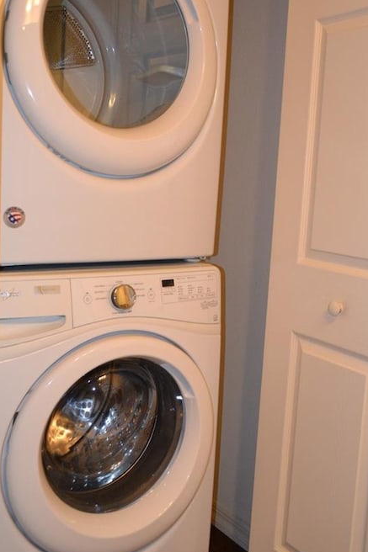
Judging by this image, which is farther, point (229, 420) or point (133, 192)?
point (229, 420)

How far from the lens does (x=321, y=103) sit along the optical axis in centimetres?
131

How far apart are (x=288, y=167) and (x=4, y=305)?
711mm

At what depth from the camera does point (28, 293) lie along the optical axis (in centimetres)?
117

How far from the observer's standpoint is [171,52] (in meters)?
1.33

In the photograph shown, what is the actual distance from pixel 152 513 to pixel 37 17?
3.54 feet

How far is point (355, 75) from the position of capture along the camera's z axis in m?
1.23

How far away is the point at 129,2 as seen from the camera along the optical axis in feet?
4.18

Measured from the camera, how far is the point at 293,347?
1430mm

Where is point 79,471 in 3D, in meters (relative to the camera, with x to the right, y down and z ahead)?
(-0.24, 0.44, 1.39)

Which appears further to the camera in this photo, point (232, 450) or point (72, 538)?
point (232, 450)

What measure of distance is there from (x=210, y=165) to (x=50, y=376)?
603 millimetres

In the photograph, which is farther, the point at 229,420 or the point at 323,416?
the point at 229,420

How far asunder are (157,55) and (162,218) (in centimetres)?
37

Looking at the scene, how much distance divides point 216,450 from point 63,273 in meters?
0.64

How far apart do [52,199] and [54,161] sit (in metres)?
0.08

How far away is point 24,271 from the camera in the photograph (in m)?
1.21

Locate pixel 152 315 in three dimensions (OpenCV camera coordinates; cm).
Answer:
(-7, 9, 134)

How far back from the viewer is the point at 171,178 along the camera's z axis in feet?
4.40

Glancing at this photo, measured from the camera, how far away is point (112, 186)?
126 cm

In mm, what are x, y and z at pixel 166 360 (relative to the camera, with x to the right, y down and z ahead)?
(-39, 186, 1339)
